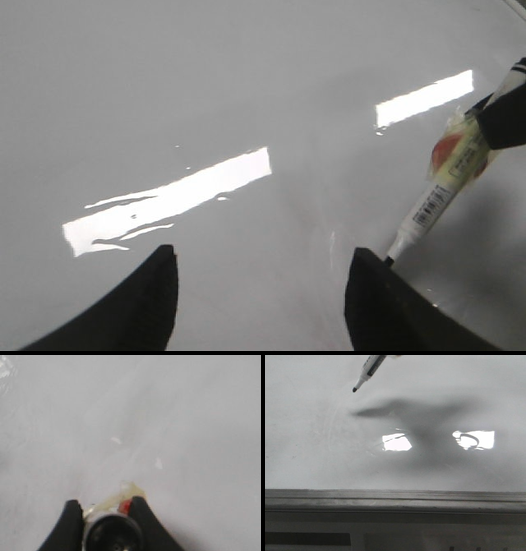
Operator: Work out how far the point at (162, 539) is from the marker located at (114, 544). [m]
Robot: The distance is about 0.013 metres.
Operator: How much distance separates the camera from the marker located at (114, 544) in m?
Robot: Depth: 0.089 metres.
Operator: how far is the point at (41, 360) from the point at (7, 468) in real life
[m]
Robot: Close to 0.112 metres.
Operator: Let me know the depth of the point at (151, 539). [m]
Robot: 0.086 metres from the camera.
Operator: Please determine how far apart the point at (57, 453) and the point at (175, 437) are. [m]
Robot: I'd say 0.114 metres.
Operator: Is the distance from the camera to the point at (41, 360) greater than the distance to the point at (175, 437)?
Robot: yes
Operator: how far away is the point at (235, 468) from the camera in this shot
[m]
Robot: I'd estimate 0.200 metres.
